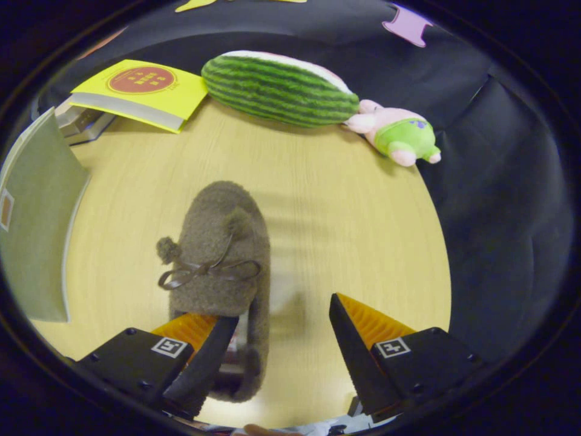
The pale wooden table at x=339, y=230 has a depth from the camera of 25.8 centimetres.
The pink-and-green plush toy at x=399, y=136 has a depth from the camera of 28.0 centimetres.
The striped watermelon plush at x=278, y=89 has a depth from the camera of 22.1 centimetres.
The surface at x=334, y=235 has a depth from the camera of 25.2 centimetres.
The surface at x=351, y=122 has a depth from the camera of 31.0 centimetres.
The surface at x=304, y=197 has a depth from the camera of 26.5 centimetres.
